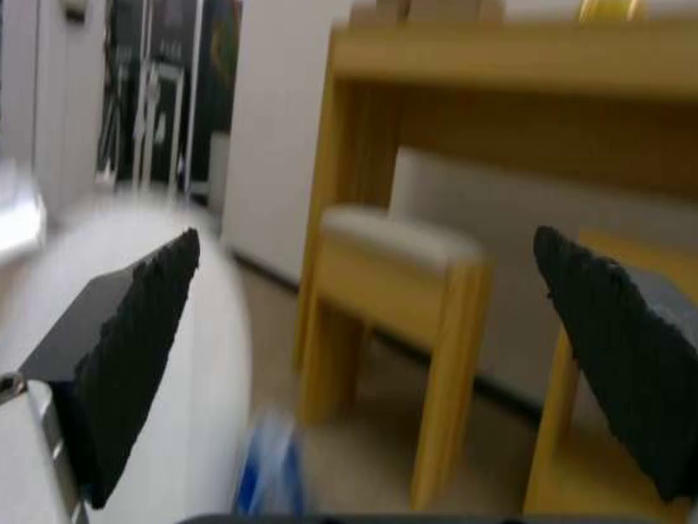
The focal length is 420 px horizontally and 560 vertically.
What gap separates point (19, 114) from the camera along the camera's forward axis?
6.234 feet

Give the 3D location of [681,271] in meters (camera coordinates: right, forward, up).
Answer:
(0.541, 0.685, -0.011)

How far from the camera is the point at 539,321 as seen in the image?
1.297 metres

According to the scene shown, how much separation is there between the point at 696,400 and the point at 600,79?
2.717 ft

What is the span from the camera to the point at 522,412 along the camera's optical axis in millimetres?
1334

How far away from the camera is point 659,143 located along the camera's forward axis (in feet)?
3.179

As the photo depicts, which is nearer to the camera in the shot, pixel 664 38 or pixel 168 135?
pixel 664 38

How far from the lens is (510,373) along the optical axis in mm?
1359

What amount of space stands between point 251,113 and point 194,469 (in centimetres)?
196.9

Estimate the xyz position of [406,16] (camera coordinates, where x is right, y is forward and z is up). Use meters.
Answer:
(0.145, 1.033, 0.466)

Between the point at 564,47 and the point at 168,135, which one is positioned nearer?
the point at 564,47

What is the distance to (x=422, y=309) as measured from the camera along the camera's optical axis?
2.776 feet

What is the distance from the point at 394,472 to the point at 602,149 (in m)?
0.784

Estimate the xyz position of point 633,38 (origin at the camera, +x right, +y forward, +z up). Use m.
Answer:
(0.492, 0.717, 0.290)

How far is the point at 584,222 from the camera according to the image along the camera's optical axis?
3.947 feet

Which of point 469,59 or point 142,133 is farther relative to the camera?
point 142,133

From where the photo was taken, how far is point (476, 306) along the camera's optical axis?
95.7cm

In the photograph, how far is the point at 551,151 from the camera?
1105mm

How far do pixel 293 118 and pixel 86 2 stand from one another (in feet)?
3.524

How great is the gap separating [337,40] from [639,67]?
2.230 ft

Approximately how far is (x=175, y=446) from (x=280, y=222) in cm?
177.1

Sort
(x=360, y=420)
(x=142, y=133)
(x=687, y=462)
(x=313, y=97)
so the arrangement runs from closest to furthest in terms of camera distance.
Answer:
1. (x=687, y=462)
2. (x=360, y=420)
3. (x=313, y=97)
4. (x=142, y=133)

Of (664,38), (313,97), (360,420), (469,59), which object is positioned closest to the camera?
(664,38)
